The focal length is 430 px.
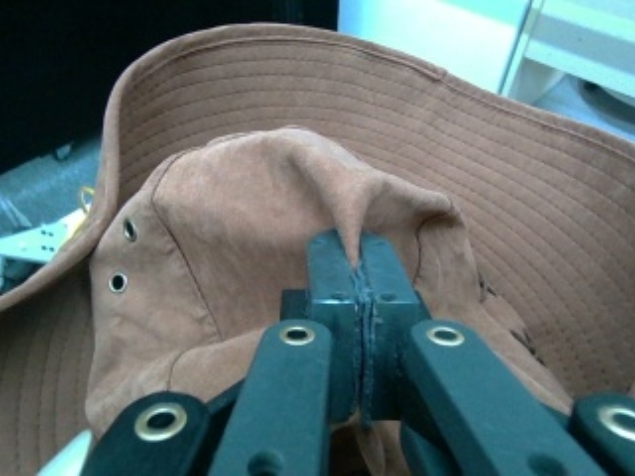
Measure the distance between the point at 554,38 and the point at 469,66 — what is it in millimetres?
276

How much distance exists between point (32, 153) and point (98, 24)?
500 mm

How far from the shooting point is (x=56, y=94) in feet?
4.436

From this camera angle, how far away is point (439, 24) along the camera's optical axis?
147.6 cm

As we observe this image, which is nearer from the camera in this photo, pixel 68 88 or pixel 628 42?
pixel 628 42

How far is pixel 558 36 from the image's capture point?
4.188ft

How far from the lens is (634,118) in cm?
166.7

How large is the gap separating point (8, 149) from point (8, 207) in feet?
0.734

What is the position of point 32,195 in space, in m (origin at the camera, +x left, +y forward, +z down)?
(1.029, 1.518, -0.154)

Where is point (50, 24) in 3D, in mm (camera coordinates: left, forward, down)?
(768, 1209, -614)

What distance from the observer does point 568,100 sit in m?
1.752

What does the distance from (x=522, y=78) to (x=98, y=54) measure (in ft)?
4.627

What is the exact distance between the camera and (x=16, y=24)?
1159 mm

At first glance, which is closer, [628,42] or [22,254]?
[22,254]

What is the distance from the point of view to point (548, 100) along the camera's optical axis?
5.759ft

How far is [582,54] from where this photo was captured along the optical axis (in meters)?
1.259
